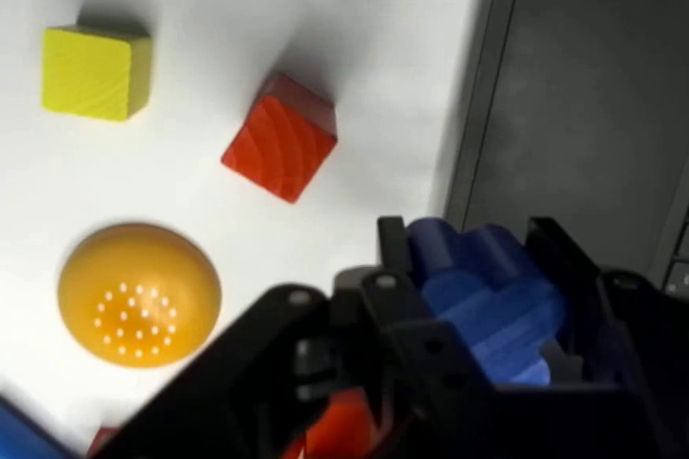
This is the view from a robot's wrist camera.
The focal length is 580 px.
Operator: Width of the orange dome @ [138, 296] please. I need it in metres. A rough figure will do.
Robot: Close to 0.07 metres.
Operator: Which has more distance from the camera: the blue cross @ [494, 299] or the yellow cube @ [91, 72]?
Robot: The yellow cube.
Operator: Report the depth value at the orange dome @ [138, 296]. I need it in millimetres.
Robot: 248 millimetres, roughly.
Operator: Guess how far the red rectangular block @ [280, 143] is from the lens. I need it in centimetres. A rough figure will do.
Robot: It's about 19 centimetres away.
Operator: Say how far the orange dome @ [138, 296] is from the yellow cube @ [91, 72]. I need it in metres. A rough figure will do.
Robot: The distance is about 0.10 metres.
